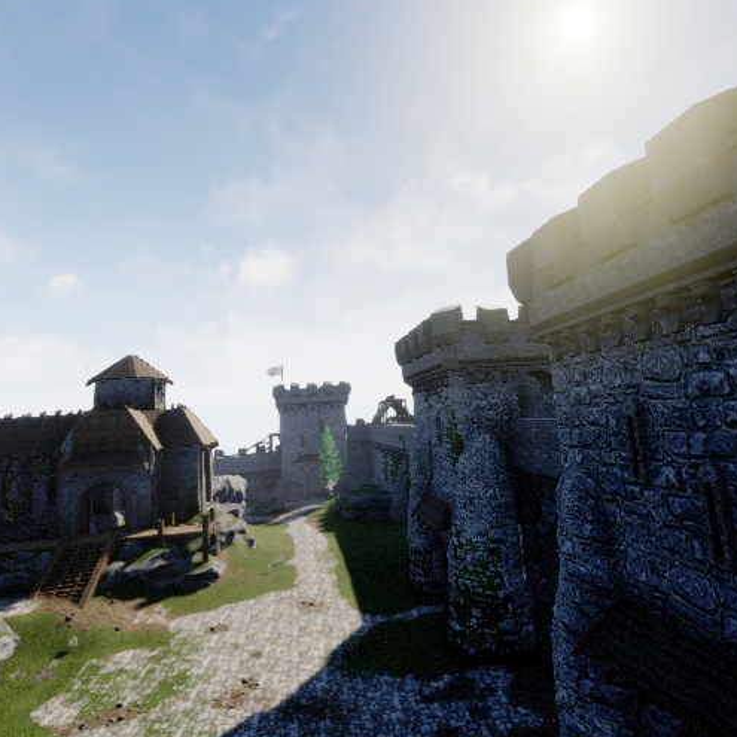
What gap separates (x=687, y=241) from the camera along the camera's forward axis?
919 cm

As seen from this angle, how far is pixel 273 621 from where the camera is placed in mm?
28552

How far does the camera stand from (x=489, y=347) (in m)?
25.7

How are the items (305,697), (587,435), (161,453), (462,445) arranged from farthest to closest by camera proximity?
1. (161,453)
2. (462,445)
3. (305,697)
4. (587,435)

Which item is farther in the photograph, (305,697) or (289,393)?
(289,393)

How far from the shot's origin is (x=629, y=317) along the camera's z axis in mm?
11266

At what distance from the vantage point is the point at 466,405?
25717 mm

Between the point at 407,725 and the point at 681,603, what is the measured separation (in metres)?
12.7

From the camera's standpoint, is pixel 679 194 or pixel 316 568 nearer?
pixel 679 194

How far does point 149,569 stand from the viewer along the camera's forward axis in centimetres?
3264

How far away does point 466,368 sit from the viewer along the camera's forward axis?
25.7 metres

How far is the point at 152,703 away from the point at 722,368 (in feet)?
80.7

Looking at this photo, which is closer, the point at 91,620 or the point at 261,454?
the point at 91,620

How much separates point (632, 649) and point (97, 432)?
37480mm

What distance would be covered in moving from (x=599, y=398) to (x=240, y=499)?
42158 mm

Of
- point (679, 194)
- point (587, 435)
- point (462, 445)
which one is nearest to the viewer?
point (679, 194)

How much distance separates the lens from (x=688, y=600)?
10.5 metres

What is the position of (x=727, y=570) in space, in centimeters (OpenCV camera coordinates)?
(722, 406, 931)

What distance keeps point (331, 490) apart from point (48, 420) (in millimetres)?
35433

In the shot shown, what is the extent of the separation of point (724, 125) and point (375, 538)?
143 ft

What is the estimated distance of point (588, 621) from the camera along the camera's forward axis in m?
13.4

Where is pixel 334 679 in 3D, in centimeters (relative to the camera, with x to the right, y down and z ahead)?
(-144, 1383, 2211)

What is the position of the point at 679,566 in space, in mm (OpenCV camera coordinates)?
(7123, 4508, 10651)
